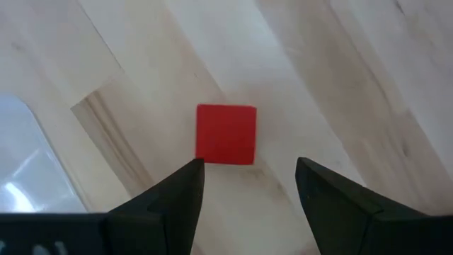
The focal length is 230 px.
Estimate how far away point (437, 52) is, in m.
0.125
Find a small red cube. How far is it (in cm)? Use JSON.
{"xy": [226, 134], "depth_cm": 11.1}
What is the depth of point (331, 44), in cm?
13.0
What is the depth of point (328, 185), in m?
0.076
